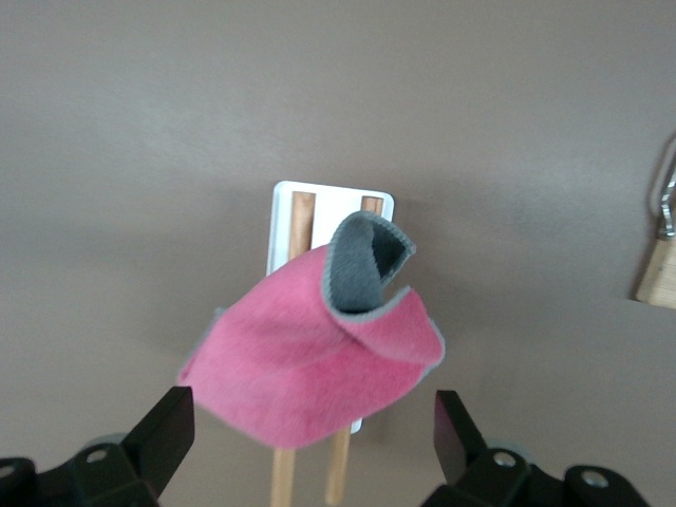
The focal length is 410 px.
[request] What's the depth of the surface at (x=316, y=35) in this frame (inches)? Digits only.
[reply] 13.5
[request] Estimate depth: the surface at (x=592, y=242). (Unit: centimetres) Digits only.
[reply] 38.3
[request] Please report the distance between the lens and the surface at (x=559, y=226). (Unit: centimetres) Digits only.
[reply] 38.0
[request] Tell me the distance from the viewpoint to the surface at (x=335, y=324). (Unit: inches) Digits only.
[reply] 7.4
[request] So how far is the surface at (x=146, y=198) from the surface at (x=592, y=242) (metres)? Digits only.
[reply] 0.415
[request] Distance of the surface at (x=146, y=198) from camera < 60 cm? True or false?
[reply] True
